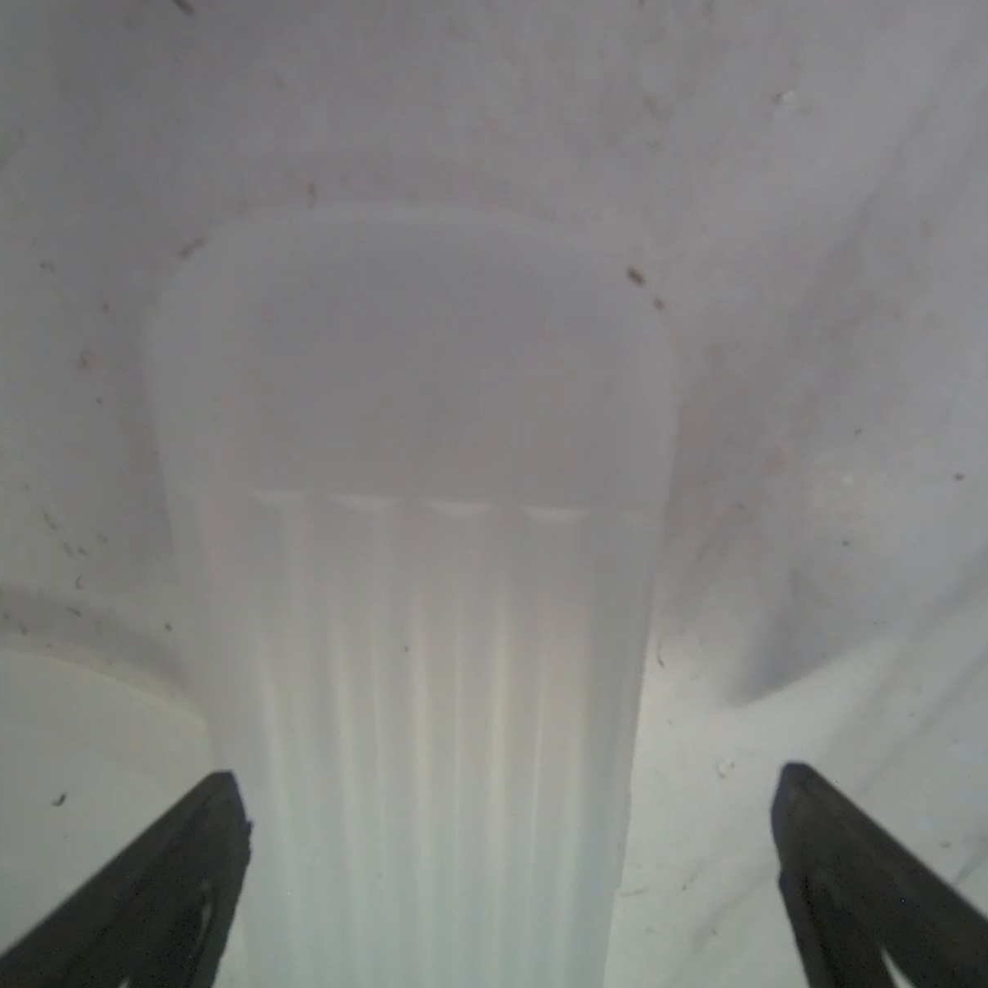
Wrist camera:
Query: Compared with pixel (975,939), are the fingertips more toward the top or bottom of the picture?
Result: Top
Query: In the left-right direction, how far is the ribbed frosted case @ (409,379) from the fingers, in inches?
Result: Left: 0.6 inches
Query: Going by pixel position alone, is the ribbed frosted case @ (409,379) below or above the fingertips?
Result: Above
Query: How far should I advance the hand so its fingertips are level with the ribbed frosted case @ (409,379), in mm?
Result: About 29 millimetres
